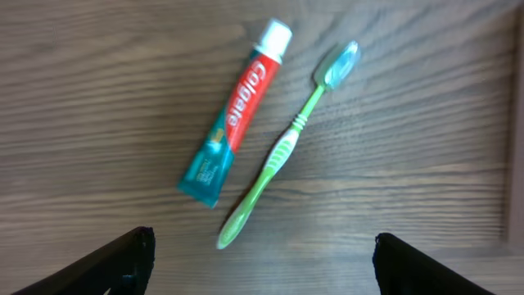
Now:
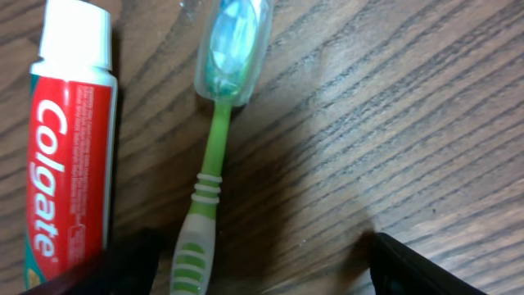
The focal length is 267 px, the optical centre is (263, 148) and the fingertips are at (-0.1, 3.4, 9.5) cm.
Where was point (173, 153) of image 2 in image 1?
[288, 100]
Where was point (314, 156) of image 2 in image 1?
[349, 124]
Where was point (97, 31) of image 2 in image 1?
[286, 41]
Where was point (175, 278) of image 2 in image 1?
[274, 153]
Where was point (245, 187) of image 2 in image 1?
[314, 127]
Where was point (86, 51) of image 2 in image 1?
[278, 47]
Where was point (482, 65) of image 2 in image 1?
[436, 111]
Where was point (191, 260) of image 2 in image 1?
[284, 148]
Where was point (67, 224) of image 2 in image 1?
[245, 115]
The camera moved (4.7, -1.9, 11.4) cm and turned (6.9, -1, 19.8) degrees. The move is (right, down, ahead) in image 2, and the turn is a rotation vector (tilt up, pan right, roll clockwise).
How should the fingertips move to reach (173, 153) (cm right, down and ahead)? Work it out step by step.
Match in image 1: (288, 100)
Lens distortion: small
Without the rotation = (288, 100) rotated by (-6.9, 1, -19.8) degrees = (280, 126)
Disparity in x = 280 - 173 = 107 px
Pixels from centre = 280 - 263 = 17 px
Depth = (focal length * move right - pixels from centre * move ahead) / disparity = (267 * 4.7 - 17 * 11.4) / 107 = (1254.9 - 193.8) / 107 = 1061.1 / 107 = 9.9 cm
Right of the camera = (x - centre x) * depth / focal length = (173 - 263) * 9.9 / 267 = -3.3 cm
Down from the camera = (y - centre y) * depth / focal length = (153 - 148) * 9.9 / 267 = 0.2 cm
From the fingertips = (right, down, depth) - fingertips = (-3.3, 0.2, 9.9) - (-0.1, 3.4, 9.5) = (-3.2, -3.2, 0.4) cm
Between the fingers? no
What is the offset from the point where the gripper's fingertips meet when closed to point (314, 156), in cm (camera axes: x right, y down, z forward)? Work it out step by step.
Match in image 1: (349, 124)
Lens distortion: small
Without the rotation = (349, 124) rotated by (-6.9, 1, -19.8) degrees = (345, 127)
Disparity in x = 345 - 314 = 31 px
Pixels from centre = 345 - 263 = 82 px
Depth = (focal length * move right - pixels from centre * move ahead) / disparity = (267 * 4.7 - 82 * 11.4) / 31 = (1254.9 - 934.8) / 31 = 320.1 / 31 = 10.3 cm
Right of the camera = (x - centre x) * depth / focal length = (314 - 263) * 10.3 / 267 = 2.0 cm
Down from the camera = (y - centre y) * depth / focal length = (156 - 148) * 10.3 / 267 = 0.3 cm
From the fingertips = (right, down, depth) - fingertips = (2.0, 0.3, 10.3) - (-0.1, 3.4, 9.5) = (2.1, -3.1, 0.8) cm
Between the fingers? no
